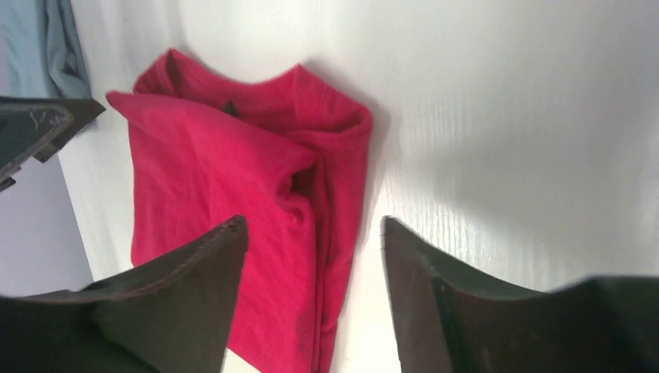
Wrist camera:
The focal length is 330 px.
- Pick the nearer of the spot at (488, 134) and the spot at (43, 211).
- the spot at (488, 134)
- Pick the nearer of the spot at (442, 280) and the spot at (430, 107).
- the spot at (442, 280)
- Pick the nearer of the spot at (434, 234) and the spot at (200, 244).
- the spot at (200, 244)
- Camera-to-spot at (318, 223) range in metres? Round it.
- ~0.19 m
- Now find how far the spot at (430, 107) is from the spot at (488, 134). [metres] Round it.
- ~0.03 m
